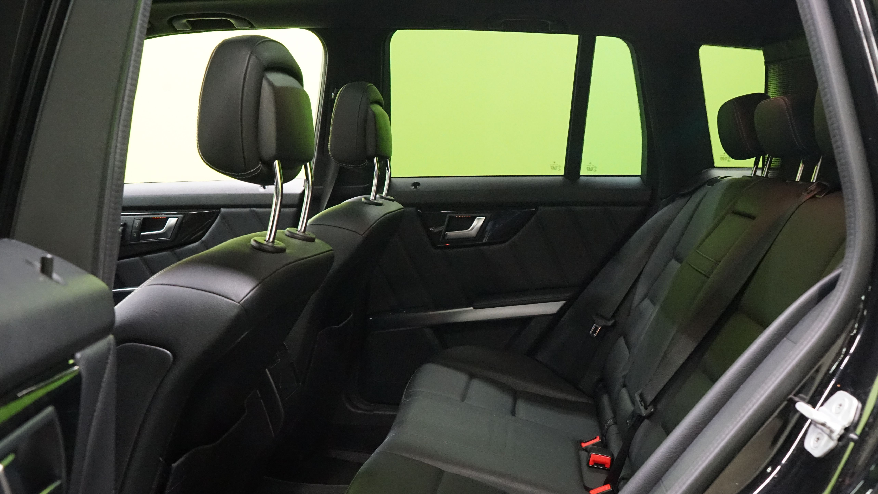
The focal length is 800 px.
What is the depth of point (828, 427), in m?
0.814
